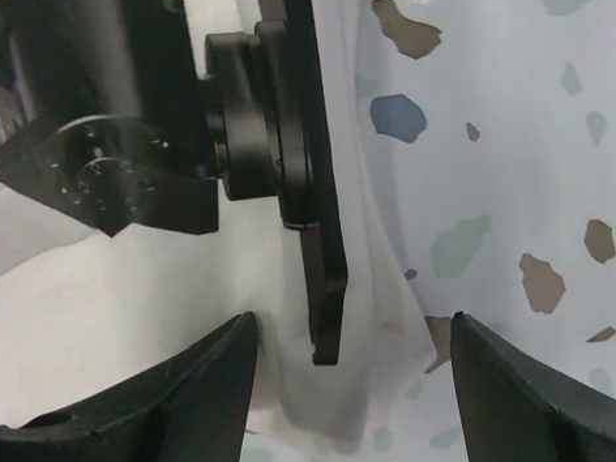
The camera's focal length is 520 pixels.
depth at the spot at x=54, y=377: 15 centimeters
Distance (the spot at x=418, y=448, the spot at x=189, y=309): 9 centimeters
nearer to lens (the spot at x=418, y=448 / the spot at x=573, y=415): the spot at x=573, y=415
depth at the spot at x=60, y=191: 13 centimeters
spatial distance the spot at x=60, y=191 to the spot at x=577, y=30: 13 centimeters
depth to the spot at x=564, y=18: 13 centimeters
